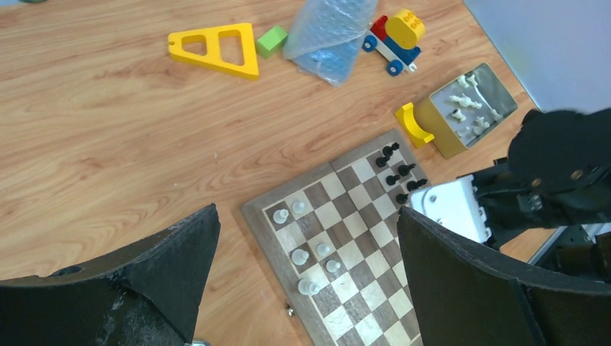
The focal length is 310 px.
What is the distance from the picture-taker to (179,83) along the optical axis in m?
0.441

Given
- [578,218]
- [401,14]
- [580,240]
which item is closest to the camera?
[578,218]

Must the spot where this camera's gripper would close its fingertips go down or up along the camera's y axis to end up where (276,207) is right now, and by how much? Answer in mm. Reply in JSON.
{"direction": "down", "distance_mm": 24}

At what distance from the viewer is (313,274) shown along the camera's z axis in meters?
0.398

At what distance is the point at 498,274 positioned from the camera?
7.3cm

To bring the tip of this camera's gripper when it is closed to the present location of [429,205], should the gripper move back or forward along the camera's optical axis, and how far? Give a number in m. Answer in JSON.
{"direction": "forward", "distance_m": 0.111}

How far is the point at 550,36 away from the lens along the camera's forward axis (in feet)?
2.267

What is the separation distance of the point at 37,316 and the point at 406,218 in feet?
0.399

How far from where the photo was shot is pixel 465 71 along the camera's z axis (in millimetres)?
653

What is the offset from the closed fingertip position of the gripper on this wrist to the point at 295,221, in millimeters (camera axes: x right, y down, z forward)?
(-20, 43, 261)

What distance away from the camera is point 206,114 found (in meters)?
0.441

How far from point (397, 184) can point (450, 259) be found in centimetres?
39.6

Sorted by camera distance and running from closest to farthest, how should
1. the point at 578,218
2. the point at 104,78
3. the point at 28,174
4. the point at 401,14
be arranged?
the point at 578,218, the point at 28,174, the point at 104,78, the point at 401,14

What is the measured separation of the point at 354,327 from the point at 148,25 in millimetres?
510

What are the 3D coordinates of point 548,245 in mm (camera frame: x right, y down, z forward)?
(447, 131, 579)

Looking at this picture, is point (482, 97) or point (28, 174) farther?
point (482, 97)

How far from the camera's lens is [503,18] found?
0.748 metres

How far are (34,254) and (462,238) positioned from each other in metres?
0.423

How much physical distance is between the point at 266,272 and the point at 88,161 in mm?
258

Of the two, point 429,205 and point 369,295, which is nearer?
point 429,205

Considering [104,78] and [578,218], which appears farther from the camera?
[104,78]

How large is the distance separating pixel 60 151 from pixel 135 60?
0.155 meters

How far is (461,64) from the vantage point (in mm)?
654

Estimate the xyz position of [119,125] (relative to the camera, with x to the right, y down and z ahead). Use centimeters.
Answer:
(-24.7, -6.5, 39.9)

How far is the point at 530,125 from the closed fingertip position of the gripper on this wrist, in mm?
175

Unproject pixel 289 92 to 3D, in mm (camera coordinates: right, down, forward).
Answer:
(-35, -133, 496)

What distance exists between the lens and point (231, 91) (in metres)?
0.465
